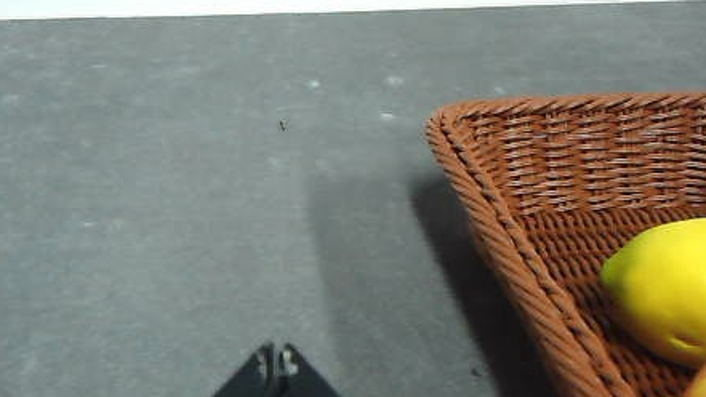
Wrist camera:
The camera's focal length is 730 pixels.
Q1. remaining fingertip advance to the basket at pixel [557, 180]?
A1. Estimated 26.3 cm.

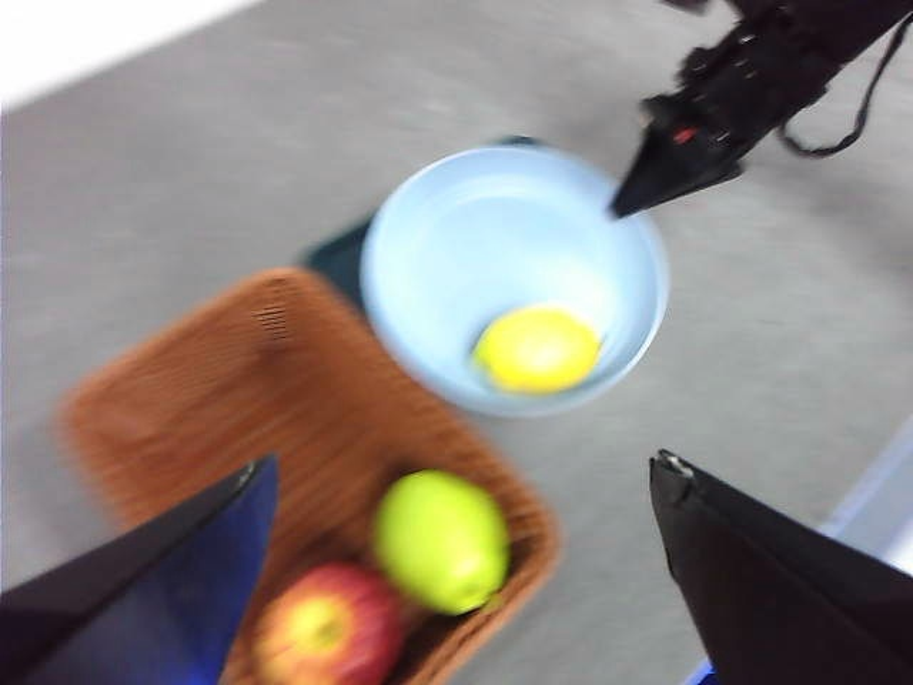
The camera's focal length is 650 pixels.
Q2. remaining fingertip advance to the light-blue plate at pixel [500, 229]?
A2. Estimated 38.3 cm.

